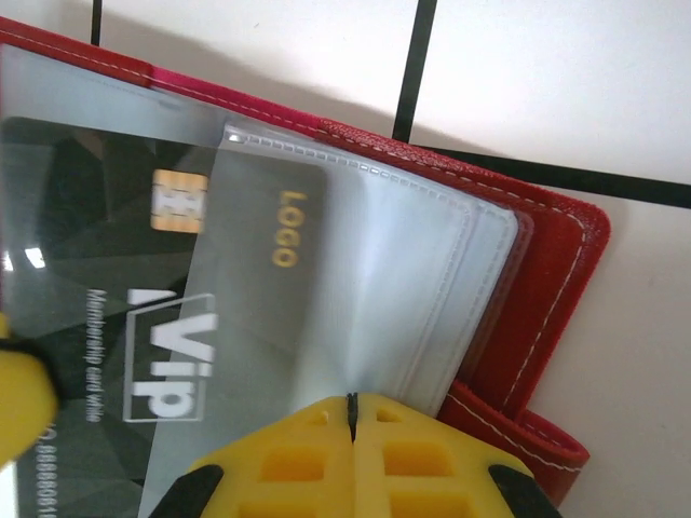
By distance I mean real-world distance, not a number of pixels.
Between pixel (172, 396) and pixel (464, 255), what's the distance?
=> Approx. 6.5 centimetres
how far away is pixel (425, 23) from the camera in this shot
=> Approx. 8.6 centimetres
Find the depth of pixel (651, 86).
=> Approx. 7.2 centimetres
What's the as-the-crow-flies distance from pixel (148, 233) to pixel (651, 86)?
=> Approx. 9.2 centimetres
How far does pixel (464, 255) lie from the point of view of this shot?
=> Approx. 7.5 centimetres
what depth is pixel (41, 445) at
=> Approx. 8.7 centimetres
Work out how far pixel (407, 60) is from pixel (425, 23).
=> Approx. 0.8 centimetres
